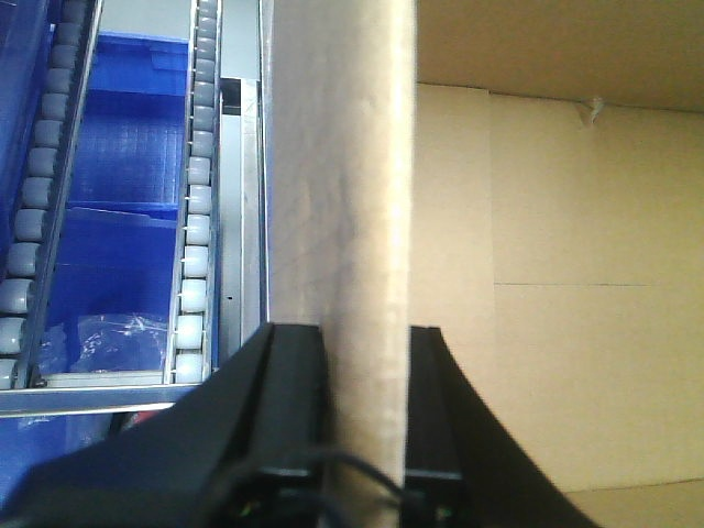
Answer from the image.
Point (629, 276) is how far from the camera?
380 millimetres

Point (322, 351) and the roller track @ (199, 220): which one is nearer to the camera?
point (322, 351)

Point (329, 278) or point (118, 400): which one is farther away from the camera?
point (118, 400)

